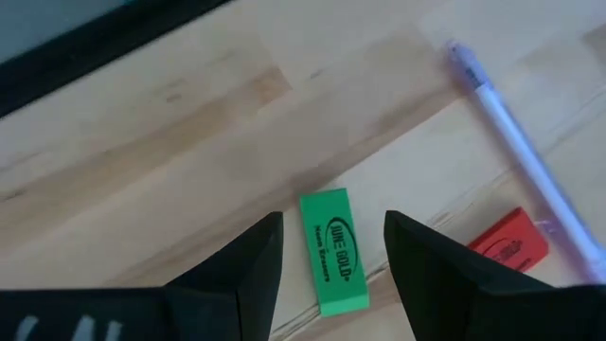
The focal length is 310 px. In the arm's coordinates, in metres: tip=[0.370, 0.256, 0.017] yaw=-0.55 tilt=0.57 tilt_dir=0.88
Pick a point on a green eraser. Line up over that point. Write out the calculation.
Green eraser: at (339, 278)
Going straight down, the gripper lands at: (331, 224)
Gap right in the picture ≈ 0.003 m
Gap up in the picture ≈ -0.020 m
Picture right, in the arm's axes = (cos(yaw), sin(yaw)) = (cos(-0.55), sin(-0.55)) = (0.853, -0.523)
Picture up, in the arm's axes = (-sin(yaw), cos(yaw)) = (0.523, 0.853)
Move = gap right * picture right + gap up * picture up = 0.003 * (0.853, -0.523) + (-0.020) * (0.523, 0.853) = (-0.008, -0.019) m
Goal = tip + move = (0.370, 0.256) + (-0.008, -0.019) = (0.362, 0.237) m
Distance to move = sqrt((-0.008)^2 + (-0.019)^2) = 0.021 m
Lined up already (within 0.02 m)? 0.021 >= 0.02, so no
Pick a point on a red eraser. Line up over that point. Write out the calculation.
Red eraser: at (512, 242)
Going straight down, the gripper lands at: (331, 224)
Gap right in the picture ≈ 0.081 m
Gap up in the picture ≈ -0.008 m
Picture right, in the arm's axes = (cos(yaw), sin(yaw)) = (cos(-0.55), sin(-0.55)) = (0.853, -0.523)
Picture up, in the arm's axes = (-sin(yaw), cos(yaw)) = (0.523, 0.853)
Move = gap right * picture right + gap up * picture up = 0.081 * (0.853, -0.523) + (-0.008) * (0.523, 0.853) = (0.065, -0.049) m
Goal = tip + move = (0.370, 0.256) + (0.065, -0.049) = (0.435, 0.207) m
Distance to move = sqrt(0.065^2 + (-0.049)^2) = 0.081 m
Lined up already (within 0.02 m)? 0.081 >= 0.02, so no
